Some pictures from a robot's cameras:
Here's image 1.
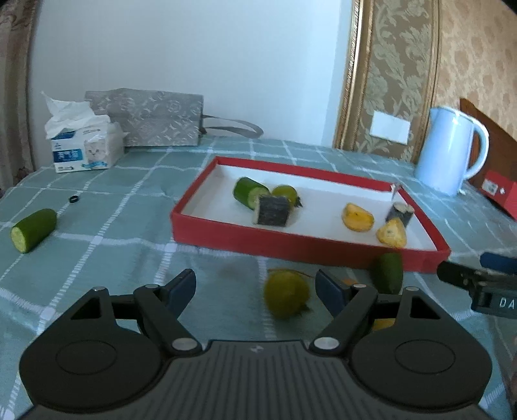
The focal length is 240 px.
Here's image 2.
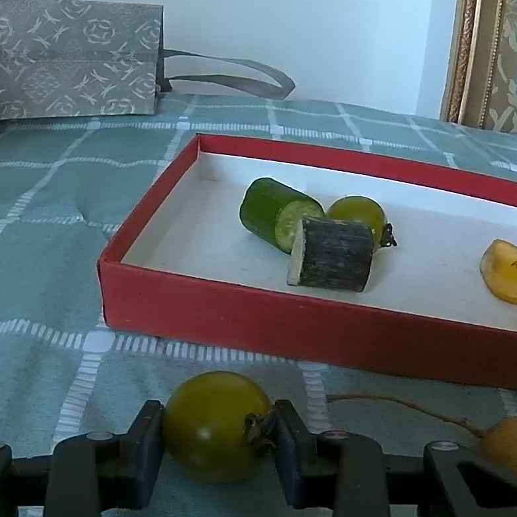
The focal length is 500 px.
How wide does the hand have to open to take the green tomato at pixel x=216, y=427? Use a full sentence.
From the image, the width of the green tomato at pixel x=216, y=427 is estimated at 2.3 centimeters.
